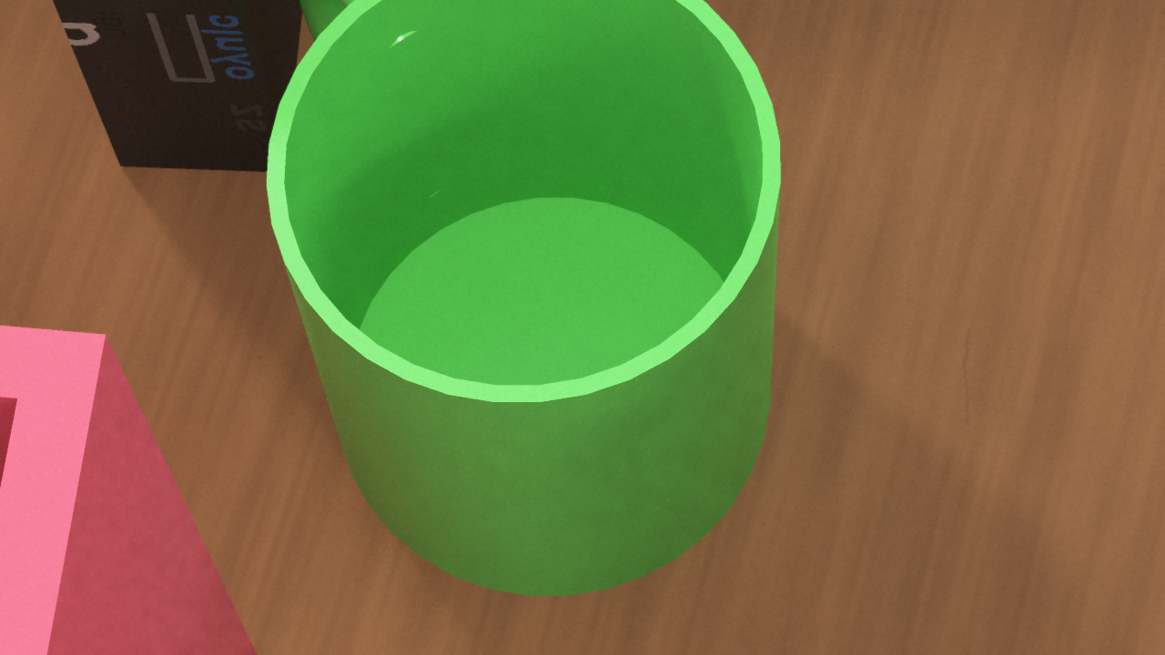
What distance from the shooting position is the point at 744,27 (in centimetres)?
64.3

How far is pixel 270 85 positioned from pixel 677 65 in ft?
0.33

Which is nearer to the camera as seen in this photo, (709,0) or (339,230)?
(339,230)

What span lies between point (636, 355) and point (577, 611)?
5.4 centimetres

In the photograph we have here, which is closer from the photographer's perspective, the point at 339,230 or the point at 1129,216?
the point at 339,230

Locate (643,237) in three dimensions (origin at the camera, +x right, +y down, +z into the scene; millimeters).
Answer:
(12, -18, 621)

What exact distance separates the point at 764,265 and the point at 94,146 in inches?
7.14

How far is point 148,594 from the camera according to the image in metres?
0.48

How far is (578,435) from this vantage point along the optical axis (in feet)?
1.70

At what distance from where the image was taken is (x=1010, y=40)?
640 mm

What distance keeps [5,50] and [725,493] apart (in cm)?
18.5

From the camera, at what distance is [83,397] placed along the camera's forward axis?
1.418 feet

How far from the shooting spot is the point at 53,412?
1.416ft

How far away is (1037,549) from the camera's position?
596 millimetres

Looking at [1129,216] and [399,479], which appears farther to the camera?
[1129,216]

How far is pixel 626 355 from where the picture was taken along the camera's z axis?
0.61 meters

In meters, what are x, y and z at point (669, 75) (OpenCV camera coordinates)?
(0.016, -0.046, 0.558)

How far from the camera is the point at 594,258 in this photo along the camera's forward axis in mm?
619

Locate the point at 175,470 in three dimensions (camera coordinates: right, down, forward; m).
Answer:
(-0.081, 0.029, 0.609)

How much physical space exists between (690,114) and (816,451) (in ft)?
0.27

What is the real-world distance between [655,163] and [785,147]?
0.150ft
